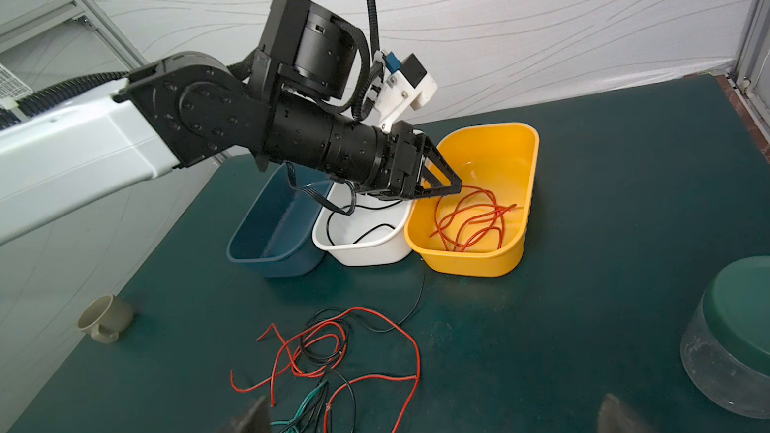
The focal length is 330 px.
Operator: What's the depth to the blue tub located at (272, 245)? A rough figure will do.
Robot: Close to 623 millimeters.
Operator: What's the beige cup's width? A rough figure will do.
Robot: Approximately 80 millimeters.
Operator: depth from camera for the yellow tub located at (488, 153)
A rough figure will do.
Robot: 566 millimeters or so.
